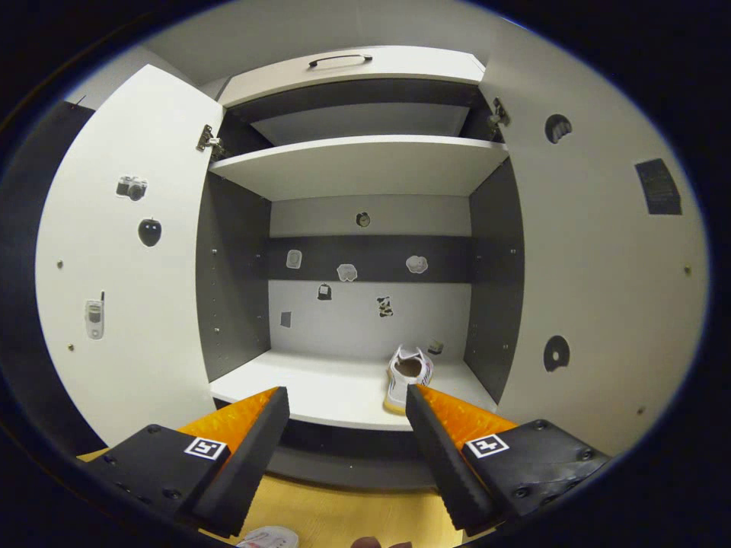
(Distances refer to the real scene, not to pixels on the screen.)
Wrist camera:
Measured point to point, pixel (539, 269) and pixel (205, 438) are 12.6 inches apart.
Measured point to point, pixel (277, 213) and pixel (352, 433) are 25.9 inches apart.
Measured point to point, pixel (553, 260) and pixel (481, 281) are 10.7 inches apart.
In camera coordinates, pixel (277, 213) has a depth of 23.4 inches.
